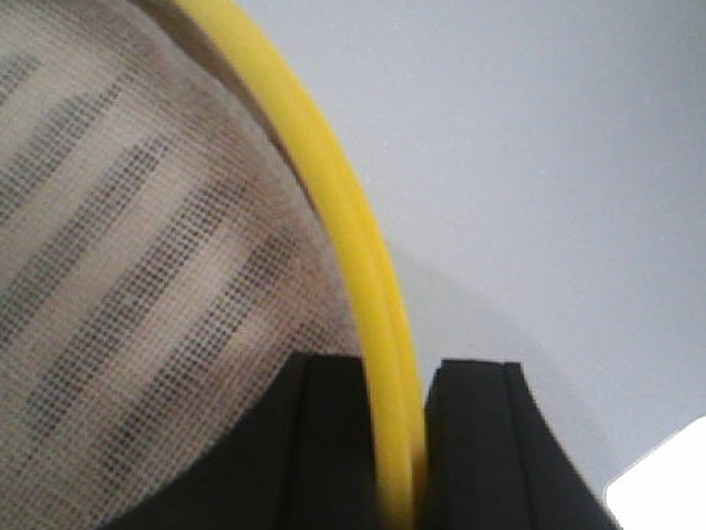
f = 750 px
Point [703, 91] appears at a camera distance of 10 in.
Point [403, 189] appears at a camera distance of 9 in.
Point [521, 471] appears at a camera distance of 3 in.
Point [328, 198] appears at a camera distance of 4 in.
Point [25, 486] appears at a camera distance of 6 in.
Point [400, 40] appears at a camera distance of 10 in.
